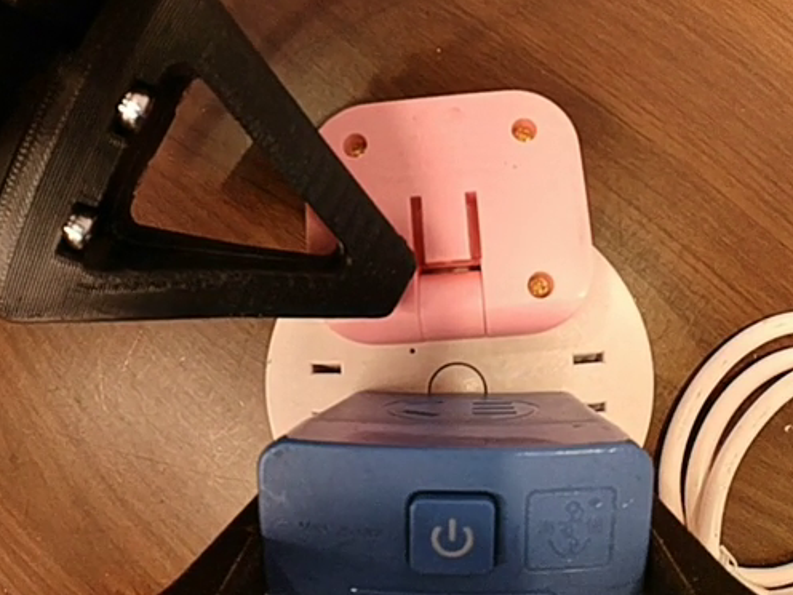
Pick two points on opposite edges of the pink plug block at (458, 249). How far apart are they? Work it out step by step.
Actual span: about 5.8 cm
Edge pixels: (448, 97), (464, 338)
Span in pixels = sqrt((464 - 448)^2 + (338 - 97)^2) = 242 px
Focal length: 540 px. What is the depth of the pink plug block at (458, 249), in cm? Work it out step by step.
Distance = focal length * actual span / span in pixels = 540 * 5.8 / 242 = 12.9 cm
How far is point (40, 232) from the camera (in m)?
0.07
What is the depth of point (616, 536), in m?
0.07
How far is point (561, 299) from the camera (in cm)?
12.0
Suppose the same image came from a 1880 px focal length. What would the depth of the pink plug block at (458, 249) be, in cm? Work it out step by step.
Distance = focal length * actual span / span in pixels = 1880 * 5.8 / 242 = 45.1 cm
